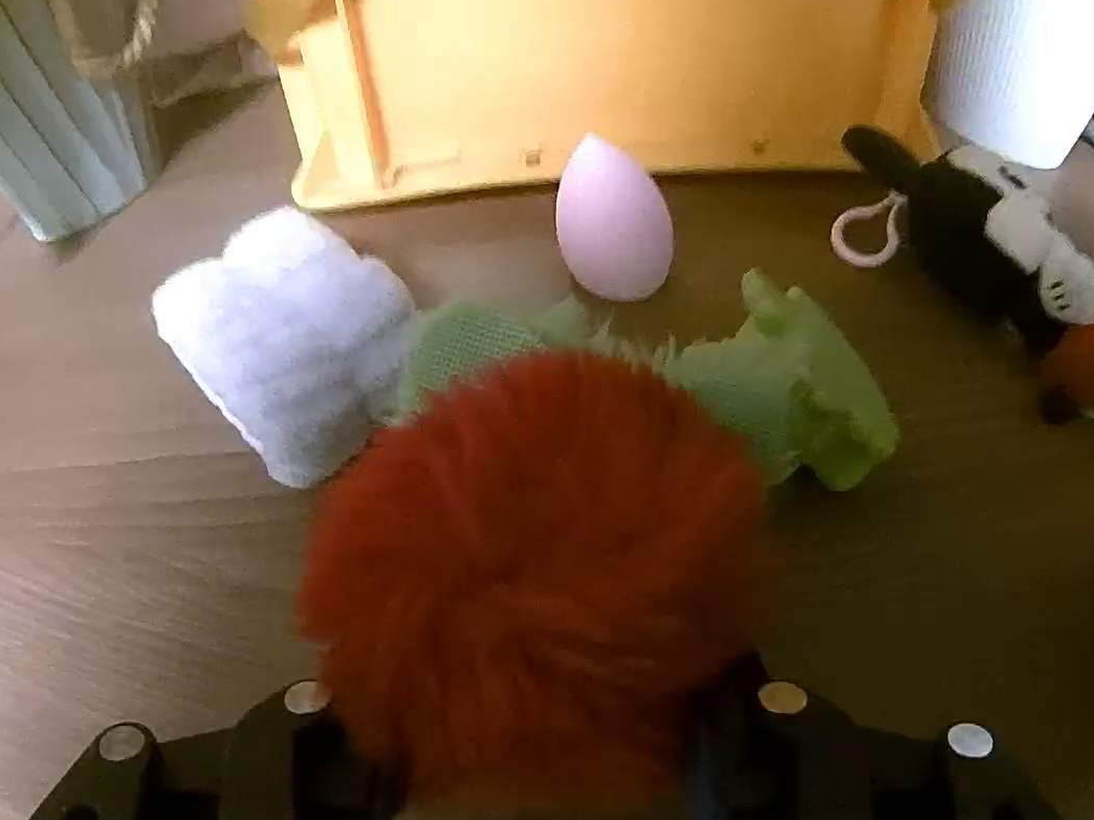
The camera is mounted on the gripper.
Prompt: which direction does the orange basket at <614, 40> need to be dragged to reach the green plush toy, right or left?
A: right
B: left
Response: A

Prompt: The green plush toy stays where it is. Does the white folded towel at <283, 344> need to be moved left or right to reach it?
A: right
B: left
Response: A

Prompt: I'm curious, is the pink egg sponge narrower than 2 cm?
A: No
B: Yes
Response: A

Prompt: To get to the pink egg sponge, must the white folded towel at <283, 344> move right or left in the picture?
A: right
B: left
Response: A

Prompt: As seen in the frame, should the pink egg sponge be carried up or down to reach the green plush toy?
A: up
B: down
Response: B

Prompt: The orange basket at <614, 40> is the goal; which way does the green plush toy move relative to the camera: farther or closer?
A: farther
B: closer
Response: A

